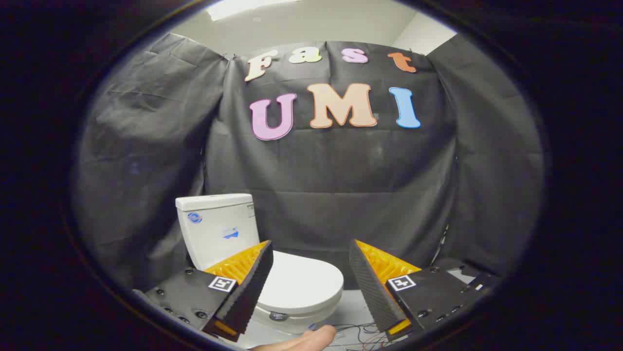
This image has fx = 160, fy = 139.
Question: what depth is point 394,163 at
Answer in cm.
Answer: 74.5 cm.

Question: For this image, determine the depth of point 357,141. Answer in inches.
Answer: 29.8 in.

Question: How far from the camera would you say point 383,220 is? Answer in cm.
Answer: 77.6 cm.

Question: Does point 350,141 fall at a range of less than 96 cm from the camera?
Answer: Yes.

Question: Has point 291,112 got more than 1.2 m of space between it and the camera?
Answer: No.

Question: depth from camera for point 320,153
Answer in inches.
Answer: 31.3 in.

